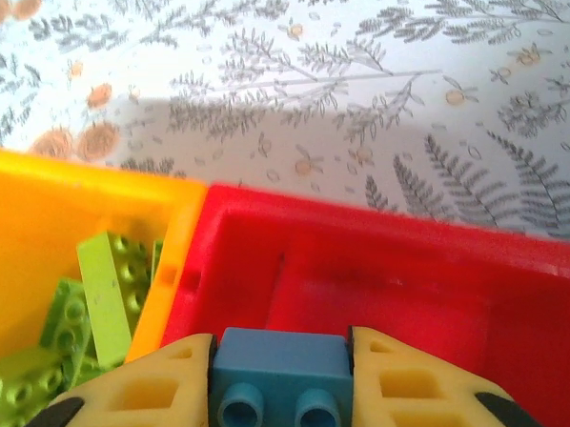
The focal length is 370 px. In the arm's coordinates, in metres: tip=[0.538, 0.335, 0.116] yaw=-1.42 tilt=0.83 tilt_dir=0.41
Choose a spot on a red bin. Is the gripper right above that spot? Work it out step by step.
Red bin: pixel (394, 296)
Where the gripper would land: (277, 352)
Offset right in the picture ≈ 0.033 m
Offset up in the picture ≈ 0.023 m
Picture right, in the arm's axes = (cos(yaw), sin(yaw)) = (cos(-1.42), sin(-1.42)) = (0.150, -0.989)
Picture up, in the arm's axes = (-sin(yaw), cos(yaw)) = (0.989, 0.150)
Move = offset right · picture right + offset up · picture up = 0.033 · (0.150, -0.989) + 0.023 · (0.989, 0.150) = (0.028, -0.029) m
Target = tip + move = (0.538, 0.335) + (0.028, -0.029) = (0.566, 0.306) m
Distance to move = √(0.028² + (-0.029)²) = 0.040 m
Lined up (within 0.02 m)? 0.040 ≥ 0.02, so no
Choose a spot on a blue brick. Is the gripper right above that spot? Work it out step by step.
Blue brick: pixel (282, 377)
Where the gripper would land: (277, 352)
Offset right in the picture ≈ 0.005 m
Offset up in the picture ≈ -0.004 m
Picture right, in the arm's axes = (cos(yaw), sin(yaw)) = (cos(-1.42), sin(-1.42)) = (0.150, -0.989)
Picture up, in the arm's axes = (-sin(yaw), cos(yaw)) = (0.989, 0.150)
Move = offset right · picture right + offset up · picture up = 0.005 · (0.150, -0.989) + (-0.004) · (0.989, 0.150) = (-0.003, -0.006) m
Target = tip + move = (0.538, 0.335) + (-0.003, -0.006) = (0.535, 0.329) m
Distance to move = √((-0.003)² + (-0.006)²) = 0.007 m
Lined up (within 0.02 m)? 0.007 < 0.02, so yes
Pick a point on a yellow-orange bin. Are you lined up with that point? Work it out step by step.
Yellow-orange bin: pixel (22, 230)
Where the gripper would land: (277, 352)
Offset right in the picture ≈ -0.137 m
Offset up in the picture ≈ 0.057 m
Picture right, in the arm's axes = (cos(yaw), sin(yaw)) = (cos(-1.42), sin(-1.42)) = (0.150, -0.989)
Picture up, in the arm's axes = (-sin(yaw), cos(yaw)) = (0.989, 0.150)
Move = offset right · picture right + offset up · picture up = -0.137 · (0.150, -0.989) + 0.057 · (0.989, 0.150) = (0.036, 0.144) m
Target = tip + move = (0.538, 0.335) + (0.036, 0.144) = (0.574, 0.479) m
Distance to move = √(0.036² + 0.144²) = 0.148 m
Lined up (within 0.02 m)? 0.148 ≥ 0.02, so no
